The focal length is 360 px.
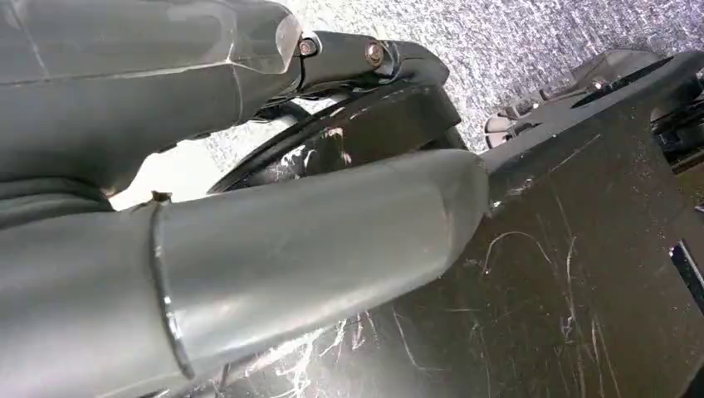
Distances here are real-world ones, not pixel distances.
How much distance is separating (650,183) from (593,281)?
0.171ft

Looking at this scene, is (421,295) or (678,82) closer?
(421,295)

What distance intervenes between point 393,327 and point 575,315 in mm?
64

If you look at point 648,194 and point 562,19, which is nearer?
point 648,194

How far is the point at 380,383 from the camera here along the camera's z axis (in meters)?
0.096

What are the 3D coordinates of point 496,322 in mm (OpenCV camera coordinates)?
(41, 36, 105)

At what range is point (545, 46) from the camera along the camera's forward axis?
1.956ft

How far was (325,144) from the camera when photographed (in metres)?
0.101

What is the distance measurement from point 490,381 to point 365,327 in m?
0.041

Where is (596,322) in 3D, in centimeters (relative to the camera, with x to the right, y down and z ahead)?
(7.9, 4.0, 11.7)

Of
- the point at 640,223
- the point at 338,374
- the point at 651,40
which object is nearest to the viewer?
the point at 338,374

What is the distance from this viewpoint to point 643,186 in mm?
136

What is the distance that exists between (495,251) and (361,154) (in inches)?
1.97

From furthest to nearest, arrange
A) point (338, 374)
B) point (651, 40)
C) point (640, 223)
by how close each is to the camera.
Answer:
1. point (651, 40)
2. point (640, 223)
3. point (338, 374)

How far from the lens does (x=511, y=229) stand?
11.1 cm

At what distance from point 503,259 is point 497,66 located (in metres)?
0.639

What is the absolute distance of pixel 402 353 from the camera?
0.098 meters

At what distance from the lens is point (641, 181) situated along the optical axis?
0.136 metres

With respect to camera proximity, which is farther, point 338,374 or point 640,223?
point 640,223

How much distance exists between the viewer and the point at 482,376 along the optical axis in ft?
0.336

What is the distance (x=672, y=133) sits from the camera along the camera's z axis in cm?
18.1

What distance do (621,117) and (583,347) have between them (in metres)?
0.089

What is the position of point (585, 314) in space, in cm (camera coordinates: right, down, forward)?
(7.5, 3.8, 11.6)
